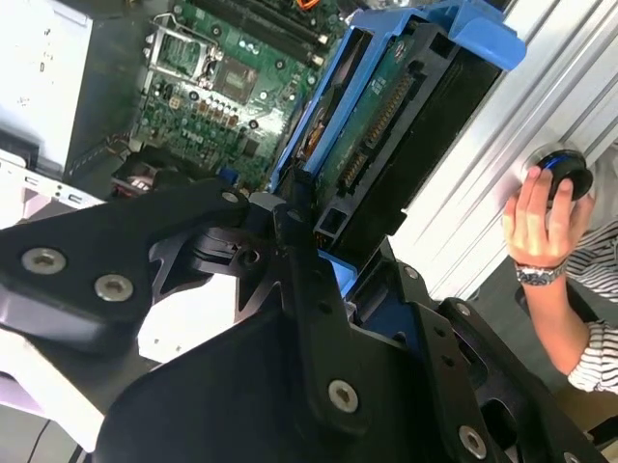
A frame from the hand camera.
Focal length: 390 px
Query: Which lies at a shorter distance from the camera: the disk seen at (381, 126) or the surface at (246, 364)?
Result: the surface at (246, 364)
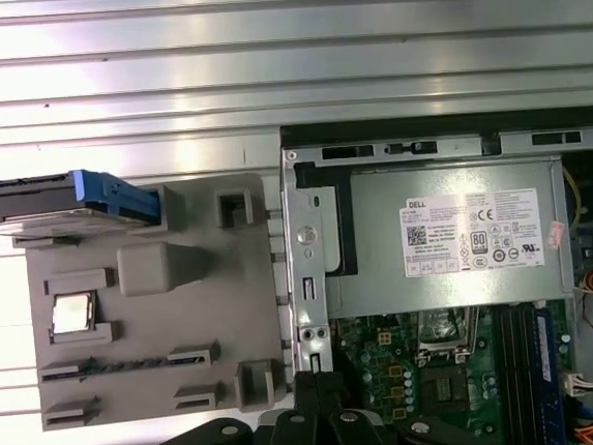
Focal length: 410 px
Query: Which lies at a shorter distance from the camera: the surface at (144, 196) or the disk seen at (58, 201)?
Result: the disk seen at (58, 201)
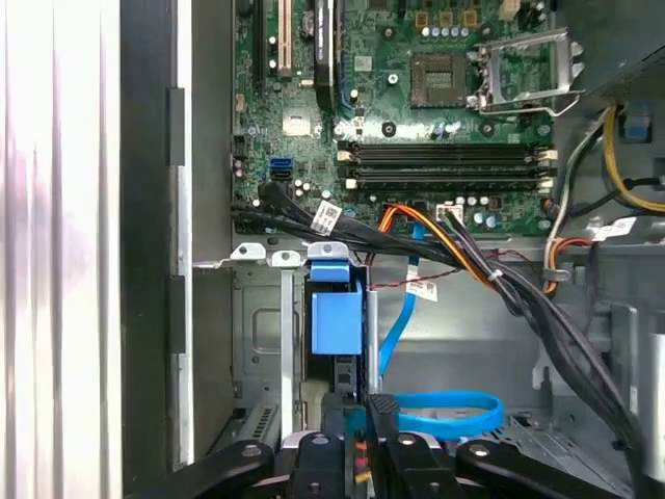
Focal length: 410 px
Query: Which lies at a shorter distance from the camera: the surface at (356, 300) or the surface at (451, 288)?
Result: the surface at (356, 300)
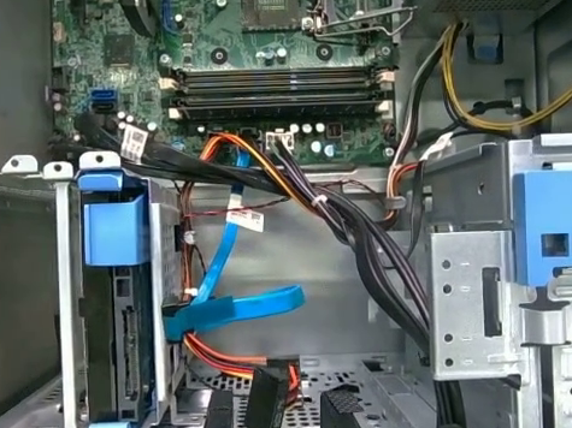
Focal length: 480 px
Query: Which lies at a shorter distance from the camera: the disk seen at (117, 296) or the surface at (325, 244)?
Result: the disk seen at (117, 296)
